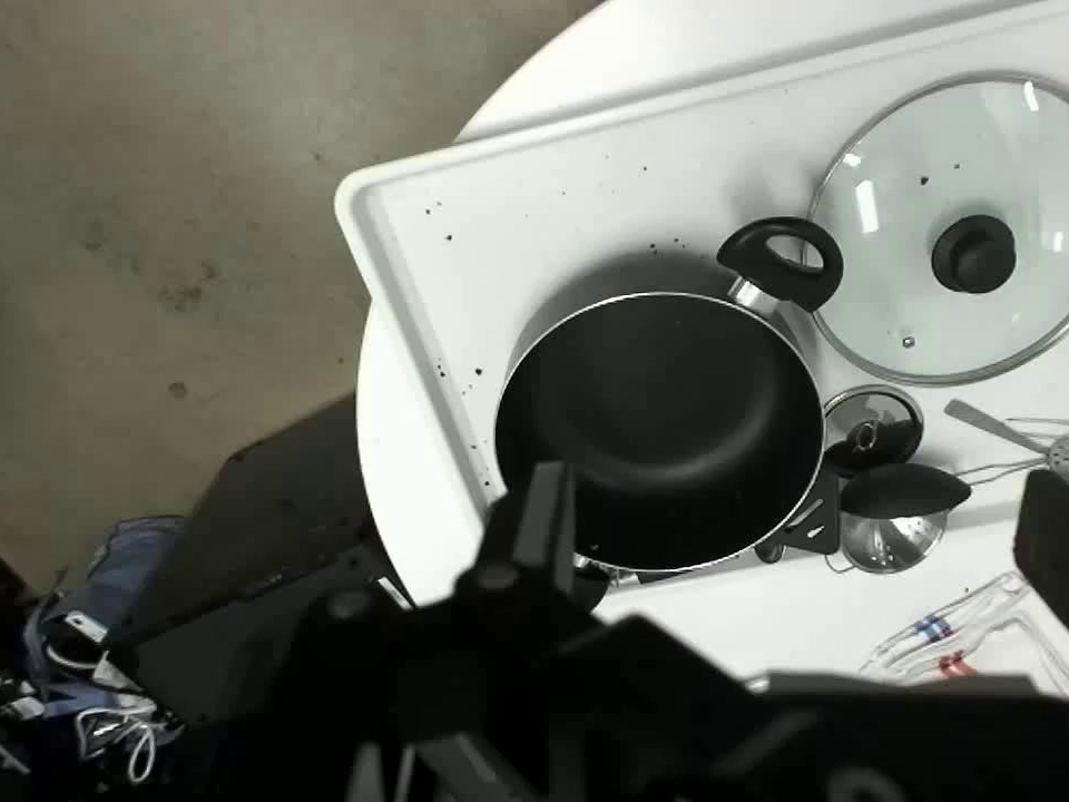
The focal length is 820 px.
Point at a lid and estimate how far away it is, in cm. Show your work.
Location: (972, 204)
Opposite edges: (964, 78), (980, 377)
Size in pixels = sqrt((980 - 964)^2 + (377 - 78)^2) = 299 px
Physical size ≈ 25.0 cm
Depth = focal length * physical size / size in pixels = 820 * 25.0 / 299 = 68.6 cm
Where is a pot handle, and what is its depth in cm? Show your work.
Location: (794, 282)
Opposite edges: (742, 227), (836, 288)
Size in pixels = sqrt((836 - 742)^2 + (288 - 227)^2) = 112 px
Physical size ≈ 7.7 cm
Depth = focal length * physical size / size in pixels = 820 * 7.7 / 112 = 56.4 cm
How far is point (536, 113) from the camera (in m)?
0.59
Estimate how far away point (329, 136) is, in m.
1.26
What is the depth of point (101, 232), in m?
1.34
